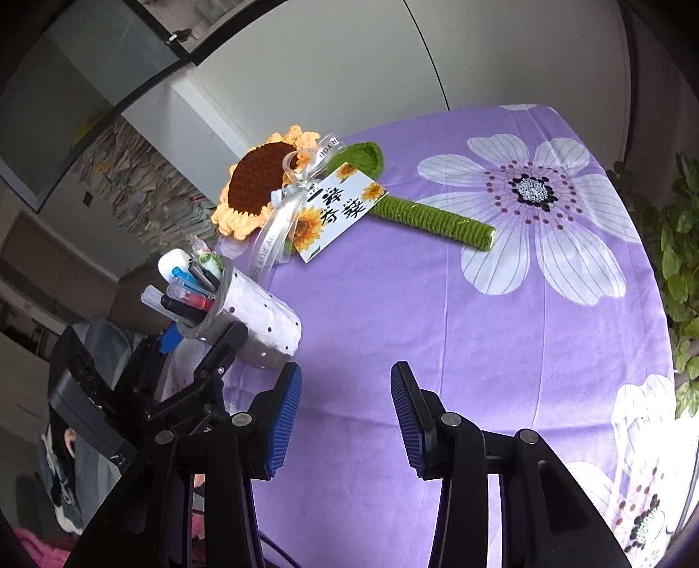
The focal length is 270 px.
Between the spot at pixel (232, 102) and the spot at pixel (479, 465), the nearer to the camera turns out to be the spot at pixel (479, 465).
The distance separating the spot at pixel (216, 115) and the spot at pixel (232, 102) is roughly 5.5 cm.
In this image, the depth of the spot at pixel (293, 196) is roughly 27.6 cm.
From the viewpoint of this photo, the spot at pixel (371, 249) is 26.3 cm away.
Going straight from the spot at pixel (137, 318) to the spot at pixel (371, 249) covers 238.4 cm.
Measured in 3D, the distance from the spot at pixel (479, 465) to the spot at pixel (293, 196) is 28.6 cm.
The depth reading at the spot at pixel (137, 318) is 179.1 cm.
